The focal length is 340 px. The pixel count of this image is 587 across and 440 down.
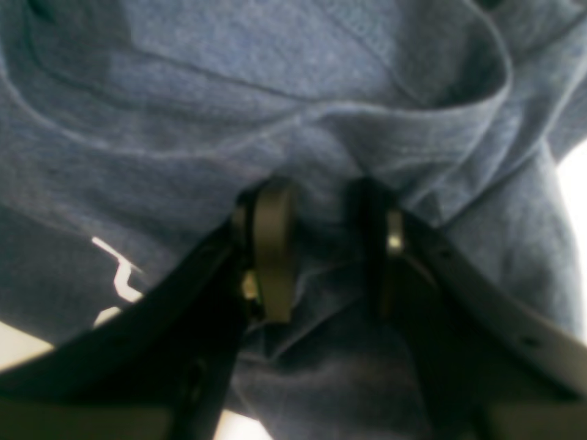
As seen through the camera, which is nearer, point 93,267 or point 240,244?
point 240,244

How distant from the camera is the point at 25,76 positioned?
11.8cm

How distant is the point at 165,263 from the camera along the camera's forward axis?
12.8 centimetres

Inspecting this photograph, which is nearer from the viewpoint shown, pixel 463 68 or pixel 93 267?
pixel 463 68

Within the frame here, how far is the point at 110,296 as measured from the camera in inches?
5.50

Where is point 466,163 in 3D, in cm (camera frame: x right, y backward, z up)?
(5.4, -9.9, 1.8)

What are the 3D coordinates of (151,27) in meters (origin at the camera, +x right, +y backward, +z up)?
(-0.045, -0.111, 0.061)

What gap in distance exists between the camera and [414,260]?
0.08m

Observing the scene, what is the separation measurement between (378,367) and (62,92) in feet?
0.47

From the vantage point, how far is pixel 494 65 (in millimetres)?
92

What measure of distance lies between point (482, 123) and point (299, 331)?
0.09 meters

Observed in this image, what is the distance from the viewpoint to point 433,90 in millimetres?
101

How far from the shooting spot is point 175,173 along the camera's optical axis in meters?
0.12

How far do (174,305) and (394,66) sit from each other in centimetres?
9.1

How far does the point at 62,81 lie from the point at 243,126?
6.3 centimetres

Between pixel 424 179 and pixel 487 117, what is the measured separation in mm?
25

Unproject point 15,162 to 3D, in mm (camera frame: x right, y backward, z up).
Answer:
(-96, -126, 20)

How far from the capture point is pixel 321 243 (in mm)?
116

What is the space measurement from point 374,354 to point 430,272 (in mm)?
53

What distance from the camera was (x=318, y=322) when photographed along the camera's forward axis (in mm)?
119
